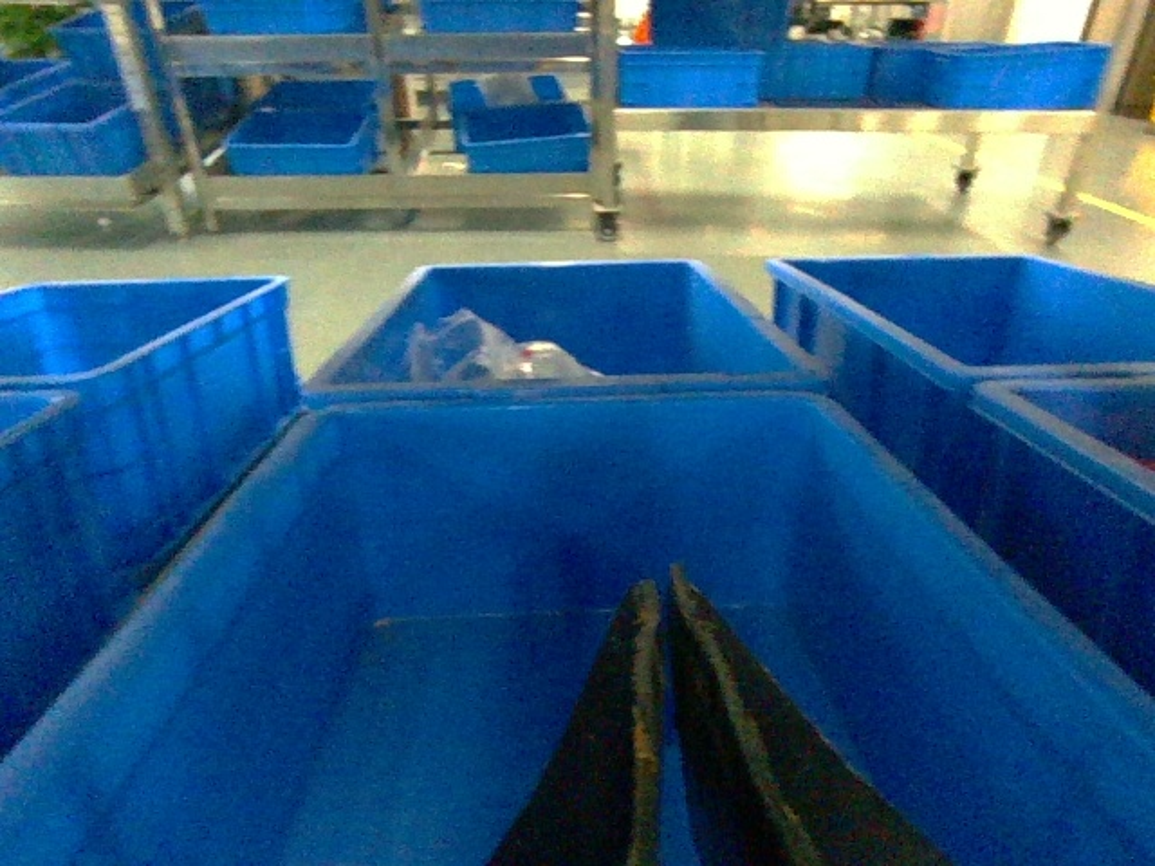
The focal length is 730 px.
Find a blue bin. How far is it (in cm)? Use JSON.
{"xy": [711, 338], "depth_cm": 76.0}
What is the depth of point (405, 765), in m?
0.392
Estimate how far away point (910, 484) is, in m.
0.337
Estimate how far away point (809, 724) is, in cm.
7.3
